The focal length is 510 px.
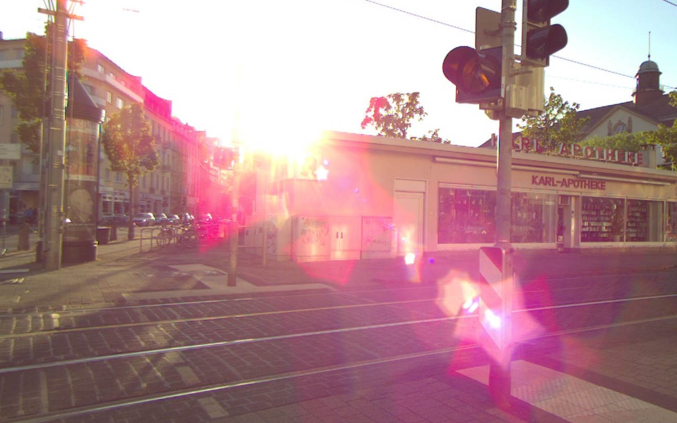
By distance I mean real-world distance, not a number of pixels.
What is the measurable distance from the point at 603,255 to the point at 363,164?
1096cm

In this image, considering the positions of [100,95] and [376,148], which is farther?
[100,95]

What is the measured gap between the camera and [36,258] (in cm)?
1510

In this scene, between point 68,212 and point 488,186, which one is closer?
point 68,212

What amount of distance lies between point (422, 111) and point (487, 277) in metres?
33.2

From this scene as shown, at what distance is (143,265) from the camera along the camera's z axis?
13371 mm

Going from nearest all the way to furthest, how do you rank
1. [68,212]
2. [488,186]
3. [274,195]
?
1. [68,212]
2. [274,195]
3. [488,186]

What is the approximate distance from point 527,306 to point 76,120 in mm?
13304

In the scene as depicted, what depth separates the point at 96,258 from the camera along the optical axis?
15.2 metres

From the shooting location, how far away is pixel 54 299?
27.9ft

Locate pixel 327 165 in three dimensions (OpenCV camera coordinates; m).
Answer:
(-0.33, -1.43, 16.73)

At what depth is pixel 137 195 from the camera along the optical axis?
78.7m

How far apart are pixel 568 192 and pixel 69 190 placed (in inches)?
770

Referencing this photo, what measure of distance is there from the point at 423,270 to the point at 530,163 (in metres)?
10.9

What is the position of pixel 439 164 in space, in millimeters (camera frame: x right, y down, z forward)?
(3807, -1698, 18825)

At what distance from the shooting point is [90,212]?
15.7 m

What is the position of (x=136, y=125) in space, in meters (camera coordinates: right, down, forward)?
(-11.02, -4.56, 28.95)

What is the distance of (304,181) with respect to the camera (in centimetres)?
1636

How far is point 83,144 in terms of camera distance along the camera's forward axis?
15450mm

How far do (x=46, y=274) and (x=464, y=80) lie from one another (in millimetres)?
10403

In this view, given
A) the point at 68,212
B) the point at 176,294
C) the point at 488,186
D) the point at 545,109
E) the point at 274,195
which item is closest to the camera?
the point at 176,294

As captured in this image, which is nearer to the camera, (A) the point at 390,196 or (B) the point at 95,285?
(B) the point at 95,285

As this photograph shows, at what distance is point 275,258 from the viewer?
1575 cm
